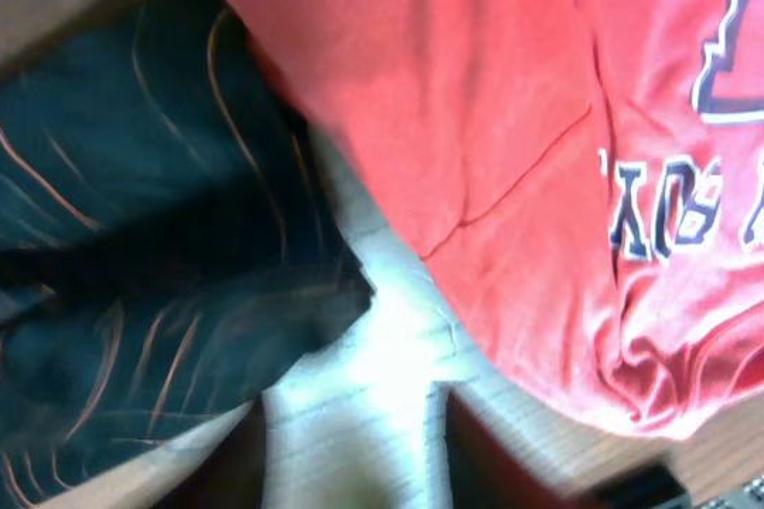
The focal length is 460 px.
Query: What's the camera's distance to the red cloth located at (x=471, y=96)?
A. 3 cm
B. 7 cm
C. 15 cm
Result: C
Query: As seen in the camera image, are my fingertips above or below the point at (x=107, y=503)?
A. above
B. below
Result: A
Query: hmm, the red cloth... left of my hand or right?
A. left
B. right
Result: B
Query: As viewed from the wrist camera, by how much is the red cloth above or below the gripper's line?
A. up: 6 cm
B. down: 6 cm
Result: A
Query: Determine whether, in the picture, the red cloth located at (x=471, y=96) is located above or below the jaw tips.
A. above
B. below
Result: A
